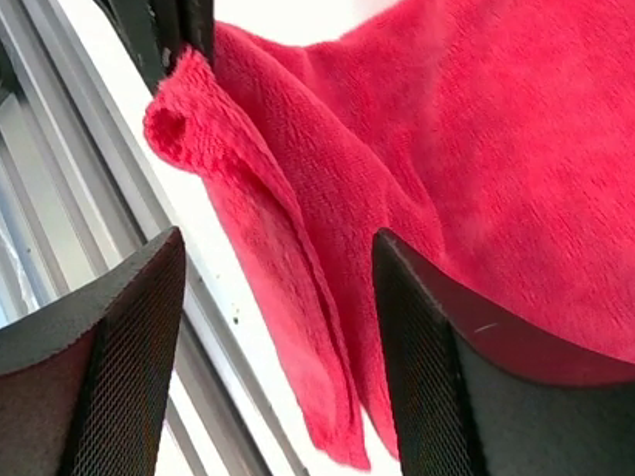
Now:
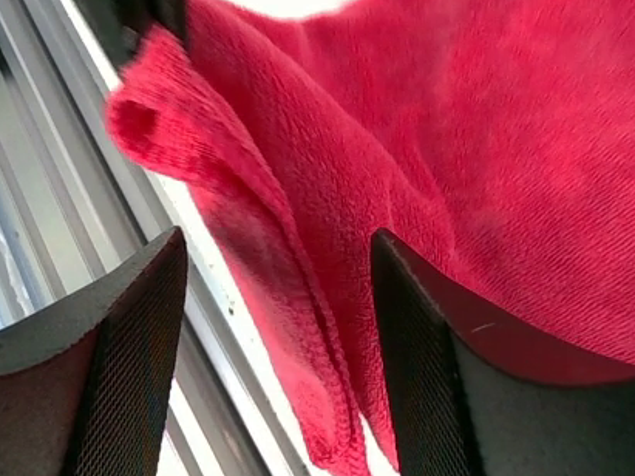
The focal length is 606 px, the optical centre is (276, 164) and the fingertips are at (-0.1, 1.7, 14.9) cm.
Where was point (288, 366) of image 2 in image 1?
[294, 357]
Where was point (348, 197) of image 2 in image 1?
[349, 200]
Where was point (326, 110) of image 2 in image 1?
[329, 123]
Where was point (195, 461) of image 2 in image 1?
[198, 459]
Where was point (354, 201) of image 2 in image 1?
[355, 204]
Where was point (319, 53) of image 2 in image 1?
[321, 76]
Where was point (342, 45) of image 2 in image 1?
[341, 70]
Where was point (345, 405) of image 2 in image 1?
[345, 391]
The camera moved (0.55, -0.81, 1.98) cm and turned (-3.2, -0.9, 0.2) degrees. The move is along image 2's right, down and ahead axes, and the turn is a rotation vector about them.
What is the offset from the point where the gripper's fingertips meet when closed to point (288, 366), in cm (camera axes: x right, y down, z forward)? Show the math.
Match in image 1: (294, 357)
Lens distortion: small
Corrected for the turn = (294, 357) rotated by (3.2, 0.9, -0.2) degrees = (304, 320)
Disparity in y = 320 − 366 = -46 px
Pixels from centre = 320 − 164 = 156 px
Depth = (focal length × move down − pixels from centre × move ahead) / disparity = (606 × (-0.81) − 156 × 1.98) / (-46) = (-490.86 − 308.88) / (-46) = -799.74 / (-46) = 17.4 cm
Right of the camera = (x − centre x) × depth / focal length = (288 − 276) × 17.4 / 606 = 0.3 cm
Down from the camera = (y − centre y) × depth / focal length = (366 − 164) × 17.4 / 606 = 5.8 cm
From the fingertips = (right, down, depth) − fingertips = (0.3, 5.8, 17.4) − (-0.1, 1.7, 14.9) = (0.4, 4.1, 2.5) cm
Is that point where the fingertips would close? no
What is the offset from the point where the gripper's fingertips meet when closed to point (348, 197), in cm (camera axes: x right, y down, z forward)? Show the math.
Match in image 1: (349, 200)
Lens distortion: small
Corrected for the turn = (349, 200) rotated by (3.2, 0.9, -0.2) degrees = (359, 166)
Disparity in y = 166 − 197 = -31 px
Pixels from centre = 166 − 164 = 2 px
Depth = (focal length × move down − pixels from centre × move ahead) / disparity = (606 × (-0.81) − 2 × 1.98) / (-31) = (-490.86 − 3.96) / (-31) = -494.82 / (-31) = 16.0 cm
Right of the camera = (x − centre x) × depth / focal length = (348 − 276) × 16.0 / 606 = 1.9 cm
Down from the camera = (y − centre y) × depth / focal length = (197 − 164) × 16.0 / 606 = 0.9 cm
From the fingertips = (right, down, depth) − fingertips = (1.9, 0.9, 16.0) − (-0.1, 1.7, 14.9) = (2.0, -0.8, 1.1) cm
Is that point where the fingertips would close? maybe
